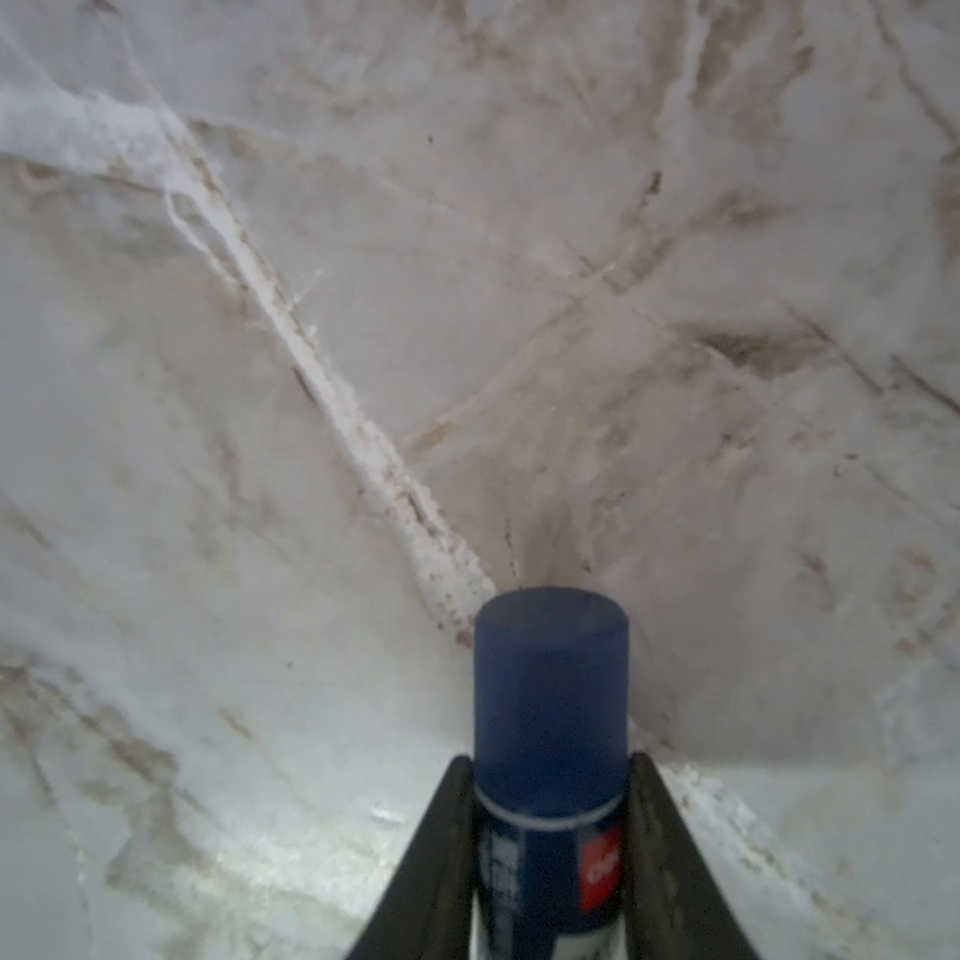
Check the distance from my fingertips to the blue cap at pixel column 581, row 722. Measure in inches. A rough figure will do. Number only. 1
